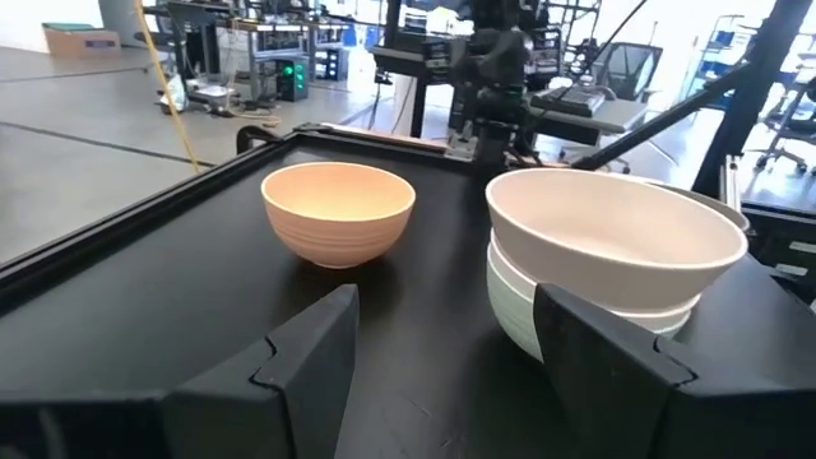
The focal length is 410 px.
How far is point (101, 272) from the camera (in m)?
0.373
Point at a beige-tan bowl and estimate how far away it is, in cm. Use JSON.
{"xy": [338, 203], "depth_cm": 47.1}
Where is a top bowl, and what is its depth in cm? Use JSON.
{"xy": [602, 235], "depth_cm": 36.0}
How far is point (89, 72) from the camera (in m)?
4.638
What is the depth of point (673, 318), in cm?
25.2
